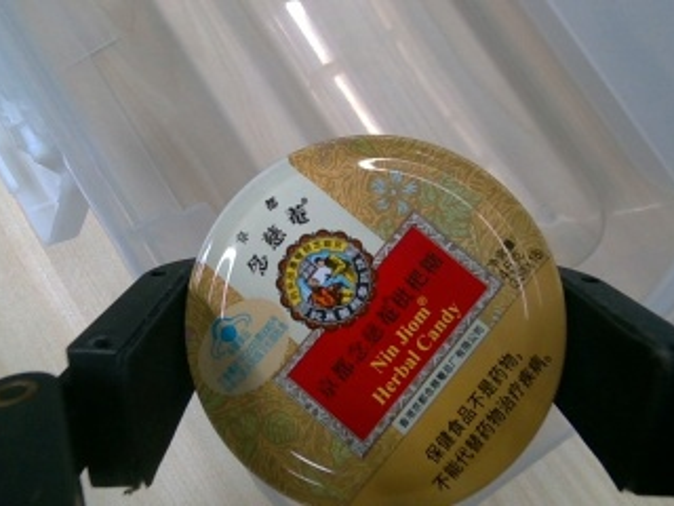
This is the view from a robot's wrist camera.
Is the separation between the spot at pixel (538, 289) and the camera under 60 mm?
no
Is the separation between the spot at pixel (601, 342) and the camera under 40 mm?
no
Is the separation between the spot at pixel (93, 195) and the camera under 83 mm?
no
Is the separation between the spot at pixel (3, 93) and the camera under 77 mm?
no
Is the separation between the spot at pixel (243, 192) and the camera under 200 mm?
yes
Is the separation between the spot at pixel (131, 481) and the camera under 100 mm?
yes
